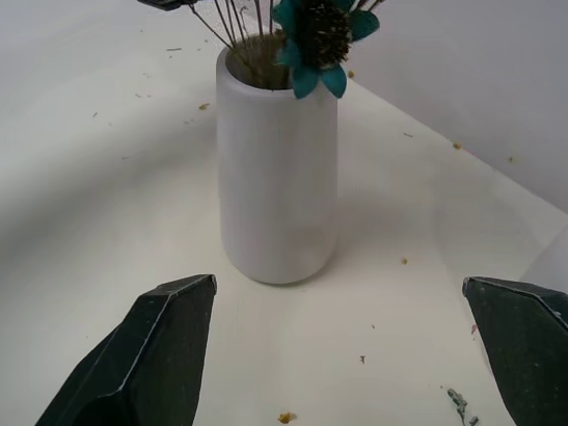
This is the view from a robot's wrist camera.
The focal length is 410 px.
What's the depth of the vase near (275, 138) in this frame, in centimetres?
It's about 19.0 cm away.

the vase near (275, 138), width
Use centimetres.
Just about 6.3 cm.

